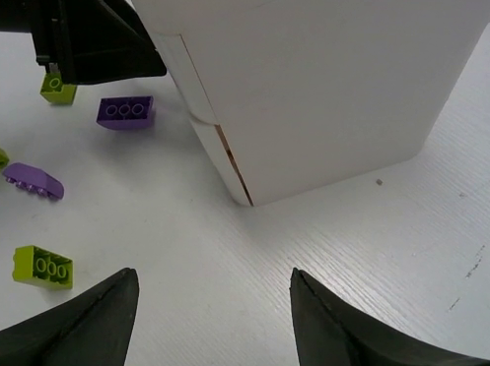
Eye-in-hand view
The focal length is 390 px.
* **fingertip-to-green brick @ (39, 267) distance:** 281mm
